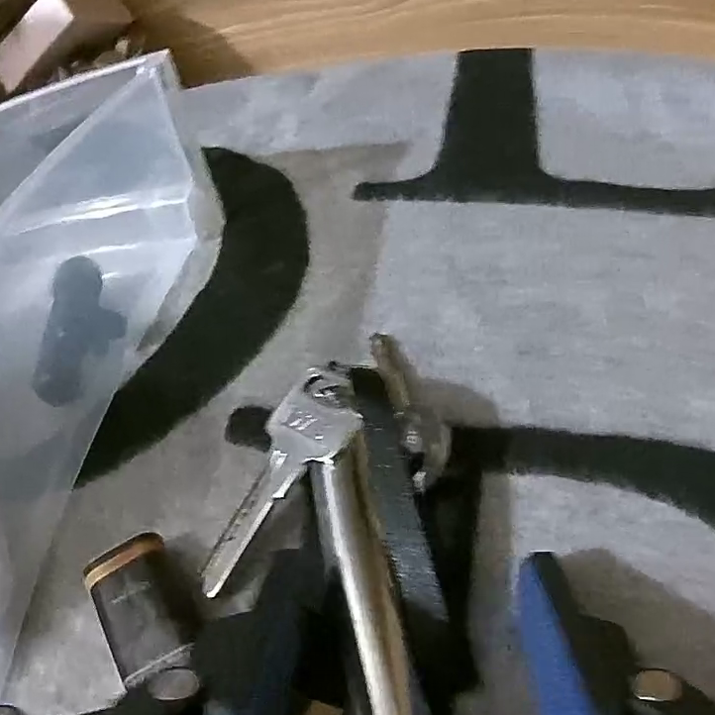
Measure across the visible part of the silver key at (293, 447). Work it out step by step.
Real size ≈ 5.1 cm
Opposite edges: (215, 543), (348, 382)
Apparent size = sqrt((348 - 215)^2 + (543 - 382)^2) = 209 px
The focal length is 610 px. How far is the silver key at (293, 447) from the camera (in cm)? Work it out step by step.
Distance = focal length * real size / apparent size = 610 * 5.1 / 209 = 14.9 cm
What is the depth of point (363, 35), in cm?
33.6
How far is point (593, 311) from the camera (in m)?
0.173
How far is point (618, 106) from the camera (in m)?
0.242
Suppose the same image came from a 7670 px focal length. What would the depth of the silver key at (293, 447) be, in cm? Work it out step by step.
Distance = focal length * real size / apparent size = 7670 * 5.1 / 209 = 187.2 cm
